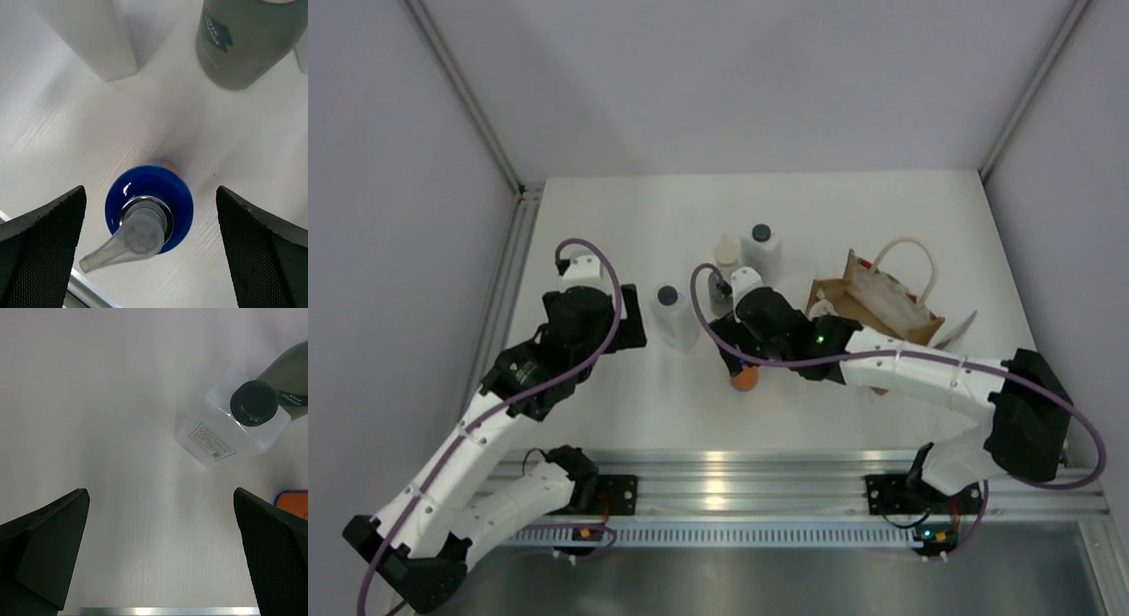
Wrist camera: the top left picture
Q1. how far point (203, 82) from the blue pump cap located at (149, 208)
Answer in a sentence.
A1. As the crow flies, point (203, 82) to the blue pump cap located at (149, 208) is 19.4 cm.

Q2. Quick one: the blue pump cap located at (149, 208) or point (18, 202), which is farther out from the camera? Answer in a sentence.
A2. For point (18, 202) versus the blue pump cap located at (149, 208), the deeper object is point (18, 202).

Q3. What distance separates point (143, 73) from the camera? Answer in a sentence.
A3. From where the picture was taken, point (143, 73) is about 28.1 cm away.

Q4. Point (16, 61) — depth? Answer in a sentence.
A4. The picture puts point (16, 61) at a depth of 29.0 cm.

Q5. Tell me the distance between point (18, 202) and point (74, 235). Answer in a sentence.
A5. The real-world distance between point (18, 202) and point (74, 235) is approximately 20.4 cm.

Q6. Range to point (203, 82)? Answer in a sentence.
A6. The scene depth at point (203, 82) is 27.7 cm.

